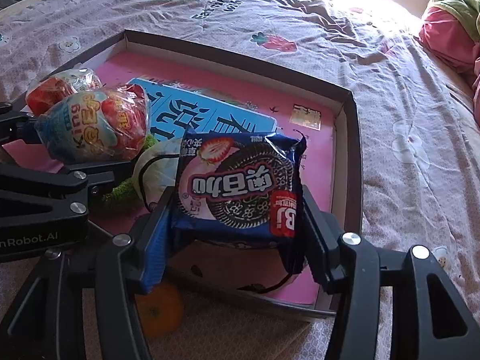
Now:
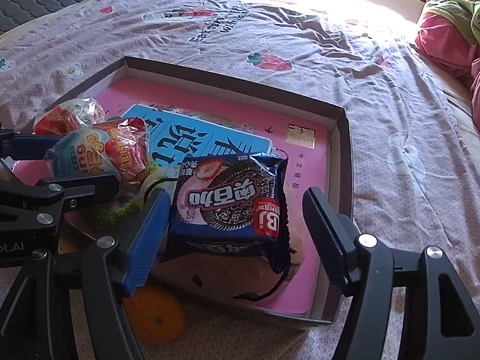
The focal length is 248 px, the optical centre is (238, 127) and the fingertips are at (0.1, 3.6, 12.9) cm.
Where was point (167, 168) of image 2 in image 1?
[166, 144]
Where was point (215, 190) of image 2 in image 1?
[224, 176]
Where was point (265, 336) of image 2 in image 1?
[269, 327]
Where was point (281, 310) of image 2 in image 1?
[285, 300]
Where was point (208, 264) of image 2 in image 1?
[209, 254]
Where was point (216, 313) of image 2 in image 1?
[216, 302]
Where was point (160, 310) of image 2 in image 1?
[156, 300]
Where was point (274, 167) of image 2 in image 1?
[291, 151]
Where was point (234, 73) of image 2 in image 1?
[238, 50]
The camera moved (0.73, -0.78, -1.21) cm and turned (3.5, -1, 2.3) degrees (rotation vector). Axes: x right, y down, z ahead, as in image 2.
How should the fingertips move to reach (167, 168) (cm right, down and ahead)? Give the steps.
In image 1: (166, 144)
Lens distortion: small
With the camera's turn undone = (166, 144) rotated by (-3.5, 1, -2.3) degrees = (171, 162)
Shift in y = 162 - 168 = -6 px, too small to triangulate
Depth by eye ≈ 15.4 cm
Right of the camera ≈ -4.6 cm
Down from the camera ≈ 2.6 cm
Offset = (right, down, depth) - fingertips = (-4.6, 2.6, 15.4) - (0.1, 3.6, 12.9) = (-4.7, -1.0, 2.5) cm
Would closing now pinch that exact spot? no
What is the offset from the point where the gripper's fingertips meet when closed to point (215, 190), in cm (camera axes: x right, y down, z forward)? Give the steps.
In image 1: (224, 176)
Lens distortion: small
With the camera's turn undone = (224, 176) rotated by (-3.5, 1, -2.3) degrees = (230, 192)
Shift in x = 230 - 215 = 15 px
Pixels from centre = 230 - 238 = -8 px
Depth = (focal length · move right - pixels from centre · move ahead) / shift = (248 · 0.73 - (-8) · (-1.21)) / 15 = (181.04 - 9.68) / 15 = 171.36 / 15 = 11.4 cm
Right of the camera = (x - centre x) · depth / focal length = (215 - 238) · 11.4 / 248 = -1.1 cm
Down from the camera = (y - centre y) · depth / focal length = (190 - 127) · 11.4 / 248 = 2.9 cm
Offset = (right, down, depth) - fingertips = (-1.1, 2.9, 11.4) - (0.1, 3.6, 12.9) = (-1.2, -0.7, -1.5) cm
Would closing now pinch that exact spot? maybe
